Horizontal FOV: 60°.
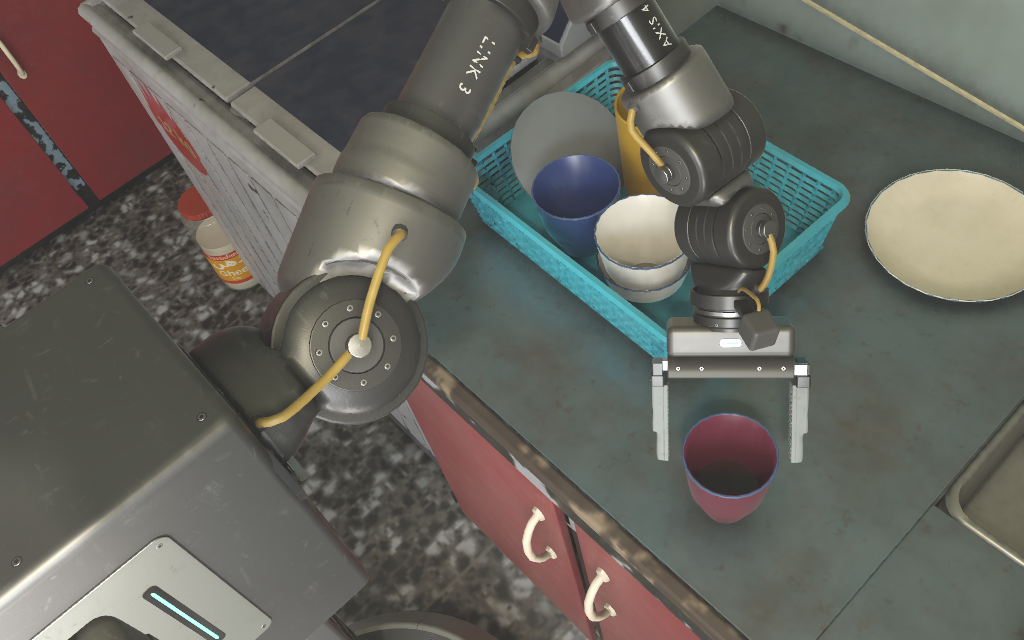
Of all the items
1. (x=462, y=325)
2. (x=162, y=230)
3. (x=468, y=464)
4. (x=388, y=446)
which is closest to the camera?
(x=462, y=325)

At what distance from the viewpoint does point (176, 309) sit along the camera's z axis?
2.343 m

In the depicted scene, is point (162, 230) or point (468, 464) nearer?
point (468, 464)

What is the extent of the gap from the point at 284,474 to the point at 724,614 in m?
0.517

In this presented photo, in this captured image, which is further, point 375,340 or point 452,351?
point 452,351

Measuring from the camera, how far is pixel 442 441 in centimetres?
136.4

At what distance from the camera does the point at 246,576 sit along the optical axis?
57.2 centimetres

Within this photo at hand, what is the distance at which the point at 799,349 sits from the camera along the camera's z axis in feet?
3.359

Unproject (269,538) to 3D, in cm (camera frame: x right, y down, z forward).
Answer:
(-15.6, 14.1, 56.6)

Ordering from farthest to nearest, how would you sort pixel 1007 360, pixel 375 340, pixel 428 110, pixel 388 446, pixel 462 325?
pixel 388 446 > pixel 462 325 > pixel 1007 360 > pixel 428 110 > pixel 375 340

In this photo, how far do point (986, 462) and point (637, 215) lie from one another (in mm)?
467

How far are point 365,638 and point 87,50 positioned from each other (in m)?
1.736

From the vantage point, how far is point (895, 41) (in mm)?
1200

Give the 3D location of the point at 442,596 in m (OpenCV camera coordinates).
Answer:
(-0.140, 0.559, 1.779)

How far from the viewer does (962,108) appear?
3.898 feet

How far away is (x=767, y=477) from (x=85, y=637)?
0.720 meters

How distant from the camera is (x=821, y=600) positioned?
859 millimetres

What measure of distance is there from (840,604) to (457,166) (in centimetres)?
58.0

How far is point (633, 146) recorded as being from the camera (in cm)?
107.2

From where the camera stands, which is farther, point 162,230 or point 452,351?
point 162,230

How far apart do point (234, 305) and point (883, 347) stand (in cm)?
175.0

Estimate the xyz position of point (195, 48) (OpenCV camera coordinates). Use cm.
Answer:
(-51.5, -44.2, 143.2)

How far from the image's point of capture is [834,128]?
3.989 ft
